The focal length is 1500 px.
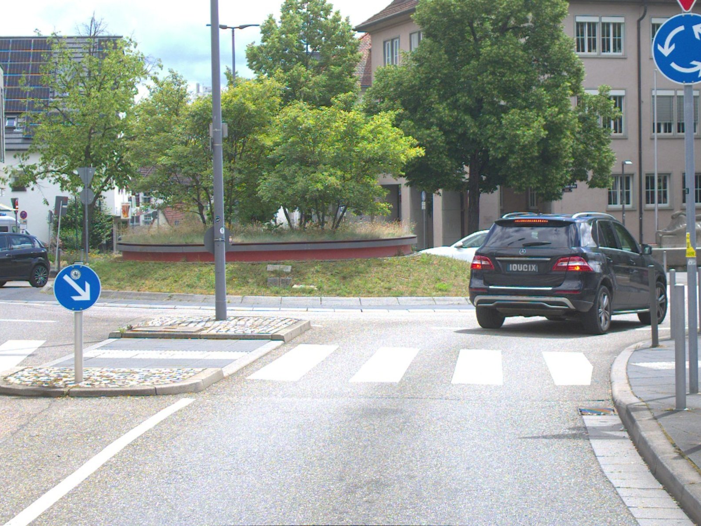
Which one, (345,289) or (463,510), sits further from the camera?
(345,289)

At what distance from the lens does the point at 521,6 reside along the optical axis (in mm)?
55276

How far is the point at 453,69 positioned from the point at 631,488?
48.1 meters

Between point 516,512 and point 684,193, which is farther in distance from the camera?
point 684,193

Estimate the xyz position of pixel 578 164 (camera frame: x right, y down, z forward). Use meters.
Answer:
(8.68, -3.74, 57.23)

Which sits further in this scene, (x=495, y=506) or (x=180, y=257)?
(x=180, y=257)

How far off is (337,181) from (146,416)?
2026 cm

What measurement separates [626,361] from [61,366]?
6577 mm

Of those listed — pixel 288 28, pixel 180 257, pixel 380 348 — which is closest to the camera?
pixel 380 348

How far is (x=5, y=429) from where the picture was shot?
1110 cm

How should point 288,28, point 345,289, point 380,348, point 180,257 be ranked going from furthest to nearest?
1. point 288,28
2. point 180,257
3. point 345,289
4. point 380,348

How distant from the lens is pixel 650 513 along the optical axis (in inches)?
324

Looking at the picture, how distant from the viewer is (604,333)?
21.6m

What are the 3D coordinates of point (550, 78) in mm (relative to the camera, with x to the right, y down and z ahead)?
(7447, -6841, 55989)

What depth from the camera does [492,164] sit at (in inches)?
2314

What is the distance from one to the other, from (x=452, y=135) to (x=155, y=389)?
140ft

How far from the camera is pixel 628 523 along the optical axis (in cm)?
796

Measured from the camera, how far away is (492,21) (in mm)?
58285

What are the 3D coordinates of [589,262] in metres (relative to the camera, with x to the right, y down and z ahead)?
(3.36, -0.01, 21.17)

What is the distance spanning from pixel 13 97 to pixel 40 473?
191 ft

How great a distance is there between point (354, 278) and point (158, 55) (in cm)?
3268

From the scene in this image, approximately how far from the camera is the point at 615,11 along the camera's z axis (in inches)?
2645

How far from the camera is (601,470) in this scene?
9.68m
